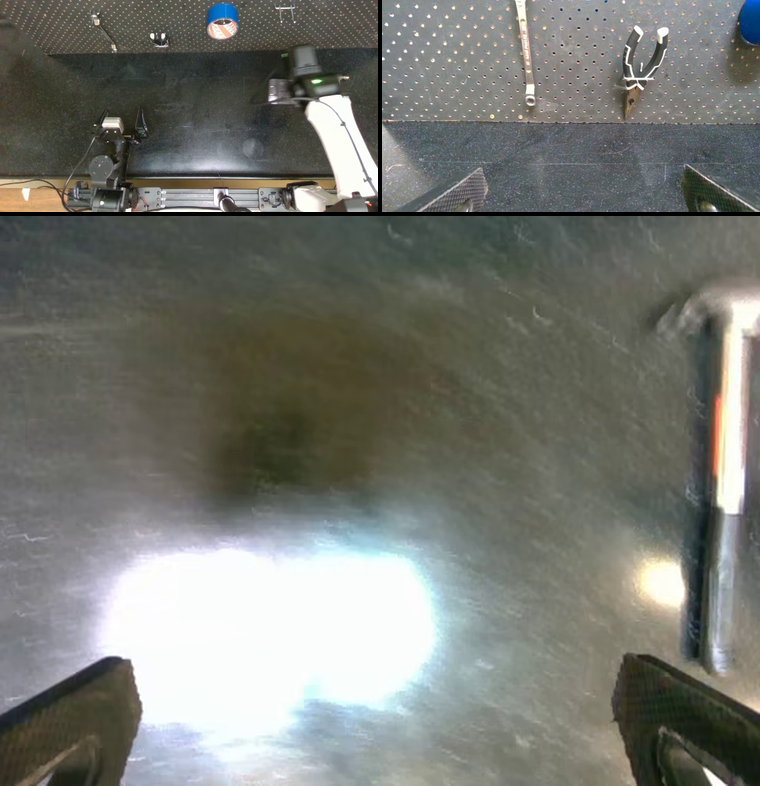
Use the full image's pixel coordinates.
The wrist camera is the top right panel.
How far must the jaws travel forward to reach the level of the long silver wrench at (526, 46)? 23.7 cm
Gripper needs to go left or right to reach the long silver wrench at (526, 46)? left
